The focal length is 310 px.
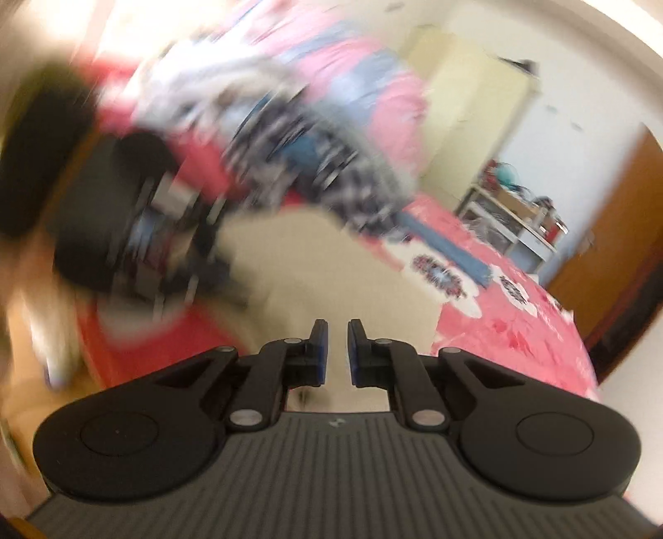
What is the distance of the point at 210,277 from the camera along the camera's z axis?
20.4 centimetres

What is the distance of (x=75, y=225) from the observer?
137mm

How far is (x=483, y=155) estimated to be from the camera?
2.066 metres

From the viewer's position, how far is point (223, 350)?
0.089 metres

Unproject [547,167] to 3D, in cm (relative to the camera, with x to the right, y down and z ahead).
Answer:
(178.5, -74.0, 211.4)

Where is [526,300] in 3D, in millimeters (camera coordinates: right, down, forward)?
(547, 132, 770)

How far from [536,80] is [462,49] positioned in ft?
2.105

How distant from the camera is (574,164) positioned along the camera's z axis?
1.968 m

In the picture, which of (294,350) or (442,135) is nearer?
(294,350)

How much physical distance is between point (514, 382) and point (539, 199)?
270.9 cm

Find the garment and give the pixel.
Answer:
(315,265)

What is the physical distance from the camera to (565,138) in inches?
77.65

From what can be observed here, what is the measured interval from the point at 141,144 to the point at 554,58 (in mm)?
3161

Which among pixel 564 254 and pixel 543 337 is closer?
pixel 543 337

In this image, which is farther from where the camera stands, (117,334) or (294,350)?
(117,334)

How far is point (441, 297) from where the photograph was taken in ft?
1.580

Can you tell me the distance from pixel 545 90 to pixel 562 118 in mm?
289

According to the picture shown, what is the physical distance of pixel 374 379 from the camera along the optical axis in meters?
0.097
